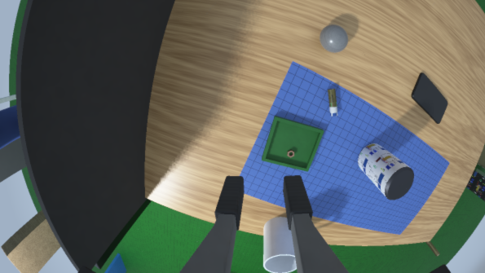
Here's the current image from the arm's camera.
Input: To get the tool pointing straight at the battery, which way do I go and by how much?
[A] right: 0.126 m and up: 0.008 m
[B] left: 0.126 m and up: 0.008 m
Output: [A] right: 0.126 m and up: 0.008 m
Input: To get the tool pointing straight at the ball, which way do I go and by how much?
[A] left: 0.111 m and down: 0.116 m
[B] right: 0.111 m and down: 0.116 m
[C] right: 0.111 m and up: 0.116 m
[D] left: 0.111 m and up: 0.116 m
Output: [C] right: 0.111 m and up: 0.116 m
Input: To get the tool pointing straight at the mug, which way do I go and by how much?
[A] right: 0.032 m and up: 0.262 m
[B] left: 0.032 m and down: 0.262 m
[C] left: 0.032 m and up: 0.262 m
[D] right: 0.032 m and down: 0.262 m
Output: [D] right: 0.032 m and down: 0.262 m
Input: To get the tool pointing straight at the point at (x=78, y=36), which way do I go and by how much?
[A] right: 0.201 m and down: 0.118 m
[B] left: 0.201 m and up: 0.118 m
[C] left: 0.201 m and down: 0.118 m
[D] right: 0.201 m and up: 0.118 m
Output: [B] left: 0.201 m and up: 0.118 m
